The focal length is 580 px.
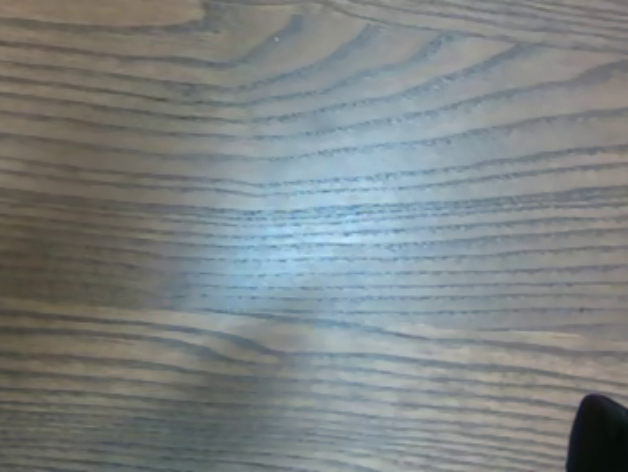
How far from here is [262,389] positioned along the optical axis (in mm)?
225

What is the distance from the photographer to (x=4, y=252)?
20.7 centimetres

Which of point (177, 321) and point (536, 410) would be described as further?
point (536, 410)

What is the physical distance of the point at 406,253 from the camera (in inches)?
9.39

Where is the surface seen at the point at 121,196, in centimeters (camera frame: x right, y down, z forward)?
(-7.4, -1.5, 21.7)

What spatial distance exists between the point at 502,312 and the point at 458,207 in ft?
0.153

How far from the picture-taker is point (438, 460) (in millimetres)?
238

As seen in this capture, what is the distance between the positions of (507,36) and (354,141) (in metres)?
0.082

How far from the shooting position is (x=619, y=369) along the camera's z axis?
0.836 ft

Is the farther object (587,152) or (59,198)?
(587,152)

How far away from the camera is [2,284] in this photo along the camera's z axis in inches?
8.14

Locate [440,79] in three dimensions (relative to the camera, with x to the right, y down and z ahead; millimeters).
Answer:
(52, -65, 244)

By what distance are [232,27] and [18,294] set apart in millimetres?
133

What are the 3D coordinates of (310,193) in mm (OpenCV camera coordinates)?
(-2, -17, 232)

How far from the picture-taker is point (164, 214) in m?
0.220

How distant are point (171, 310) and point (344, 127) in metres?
0.100

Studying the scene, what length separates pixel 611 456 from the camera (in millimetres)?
83

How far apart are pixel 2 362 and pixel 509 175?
21.4 centimetres

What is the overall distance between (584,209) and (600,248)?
0.058ft

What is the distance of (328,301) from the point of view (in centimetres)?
23.1
